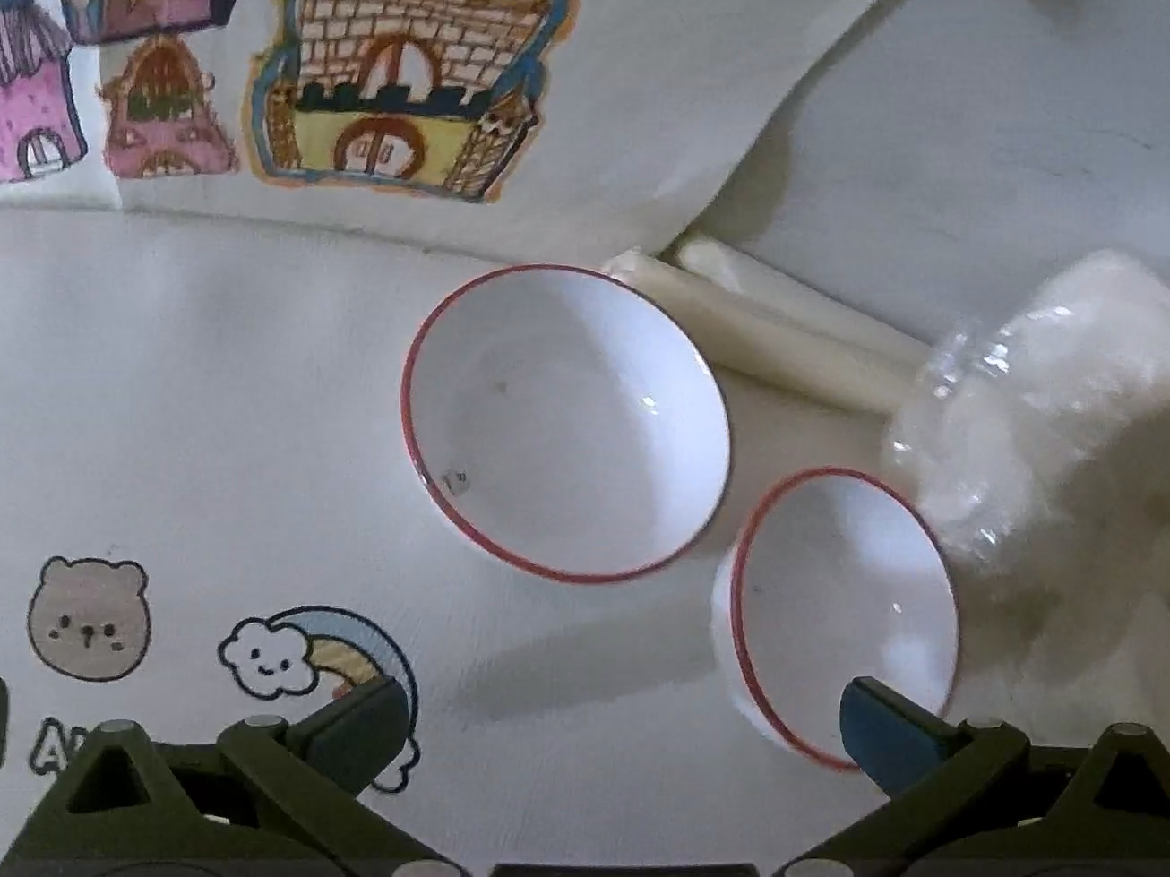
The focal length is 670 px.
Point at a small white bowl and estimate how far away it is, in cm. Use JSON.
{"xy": [563, 421], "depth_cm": 20.1}
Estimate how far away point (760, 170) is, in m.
0.19
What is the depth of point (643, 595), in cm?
20.2
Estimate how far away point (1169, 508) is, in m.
0.16
